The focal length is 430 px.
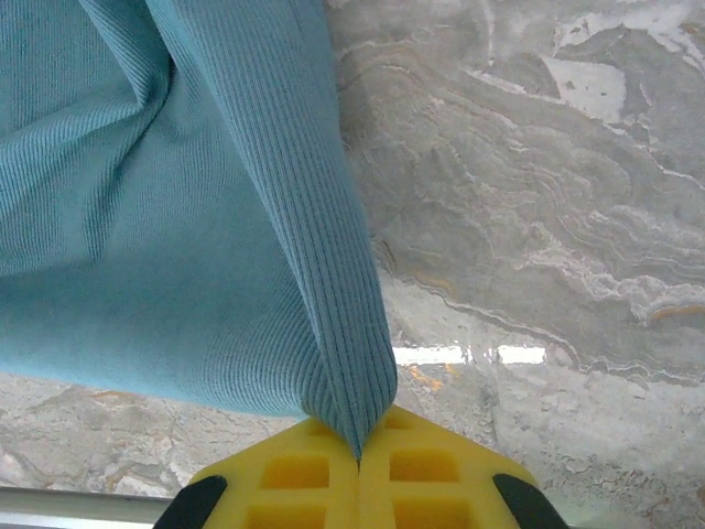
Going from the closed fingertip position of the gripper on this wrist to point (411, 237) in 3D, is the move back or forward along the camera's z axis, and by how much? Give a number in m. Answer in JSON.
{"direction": "forward", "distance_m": 0.099}

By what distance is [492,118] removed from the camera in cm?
17.7

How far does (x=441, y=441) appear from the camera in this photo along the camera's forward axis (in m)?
0.073

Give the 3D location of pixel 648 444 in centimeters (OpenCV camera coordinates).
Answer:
(13.3, 8.1, 19.2)

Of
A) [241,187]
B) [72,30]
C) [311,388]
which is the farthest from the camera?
[72,30]

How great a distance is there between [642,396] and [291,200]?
0.615 feet

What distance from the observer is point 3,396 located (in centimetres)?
25.4

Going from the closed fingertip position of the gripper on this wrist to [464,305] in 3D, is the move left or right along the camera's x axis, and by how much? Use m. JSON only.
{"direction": "right", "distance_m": 0.049}

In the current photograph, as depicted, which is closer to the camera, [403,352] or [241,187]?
[241,187]

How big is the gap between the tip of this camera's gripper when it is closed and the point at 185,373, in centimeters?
5.7

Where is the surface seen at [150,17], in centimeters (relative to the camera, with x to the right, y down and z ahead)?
(-8.7, -10.6, 18.1)

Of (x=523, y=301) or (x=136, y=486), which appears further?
(x=136, y=486)

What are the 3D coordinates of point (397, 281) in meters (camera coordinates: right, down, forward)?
(0.020, 0.008, 0.198)

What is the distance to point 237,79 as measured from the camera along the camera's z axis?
9.1 centimetres

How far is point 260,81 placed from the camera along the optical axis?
9.1 centimetres

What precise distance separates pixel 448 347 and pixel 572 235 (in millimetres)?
72

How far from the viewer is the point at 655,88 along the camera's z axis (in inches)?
6.44

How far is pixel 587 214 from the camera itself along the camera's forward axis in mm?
177

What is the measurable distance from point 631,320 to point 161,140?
0.221 m

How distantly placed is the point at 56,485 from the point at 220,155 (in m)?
0.234

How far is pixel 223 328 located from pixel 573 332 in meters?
0.149

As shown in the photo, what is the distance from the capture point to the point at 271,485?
0.227 ft

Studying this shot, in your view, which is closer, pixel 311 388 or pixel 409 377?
pixel 311 388

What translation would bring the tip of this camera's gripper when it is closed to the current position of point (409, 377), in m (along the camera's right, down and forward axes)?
(0.025, 0.018, 0.113)

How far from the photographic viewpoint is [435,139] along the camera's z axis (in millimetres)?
183

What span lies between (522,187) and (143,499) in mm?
269

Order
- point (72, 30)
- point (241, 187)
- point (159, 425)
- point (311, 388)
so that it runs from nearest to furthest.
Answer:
1. point (311, 388)
2. point (241, 187)
3. point (72, 30)
4. point (159, 425)
